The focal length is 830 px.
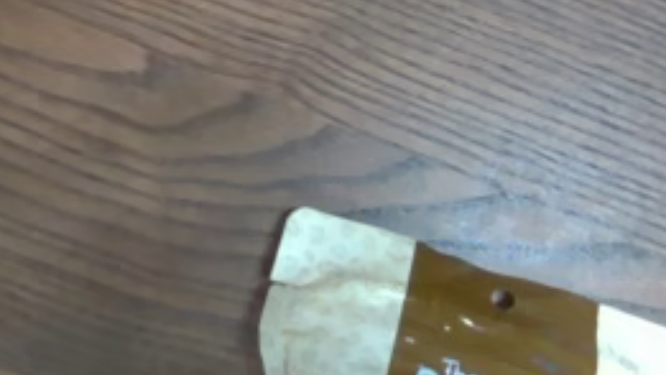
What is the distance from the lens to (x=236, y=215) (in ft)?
0.95

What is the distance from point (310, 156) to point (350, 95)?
0.083 feet

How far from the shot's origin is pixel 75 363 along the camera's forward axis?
28.1 centimetres

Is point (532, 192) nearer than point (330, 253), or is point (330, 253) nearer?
point (330, 253)

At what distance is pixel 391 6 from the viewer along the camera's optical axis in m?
0.30

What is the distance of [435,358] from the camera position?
10.13 inches

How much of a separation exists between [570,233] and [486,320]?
49 millimetres

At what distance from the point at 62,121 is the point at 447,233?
0.14 metres

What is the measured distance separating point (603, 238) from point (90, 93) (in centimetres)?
18.5

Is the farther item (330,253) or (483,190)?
(483,190)

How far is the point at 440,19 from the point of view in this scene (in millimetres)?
298

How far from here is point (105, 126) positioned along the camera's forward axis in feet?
0.95

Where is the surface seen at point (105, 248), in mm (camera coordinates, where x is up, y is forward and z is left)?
(-21, 285, 79)

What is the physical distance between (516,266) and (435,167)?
0.147 feet

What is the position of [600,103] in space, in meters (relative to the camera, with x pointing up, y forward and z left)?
(0.028, 0.298, -0.092)

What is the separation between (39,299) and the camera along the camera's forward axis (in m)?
0.28

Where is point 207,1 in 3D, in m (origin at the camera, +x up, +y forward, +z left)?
(0.064, 0.295, 0.044)

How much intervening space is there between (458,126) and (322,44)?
2.15 inches

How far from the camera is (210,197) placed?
288 mm

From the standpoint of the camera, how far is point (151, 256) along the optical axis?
28.6 centimetres
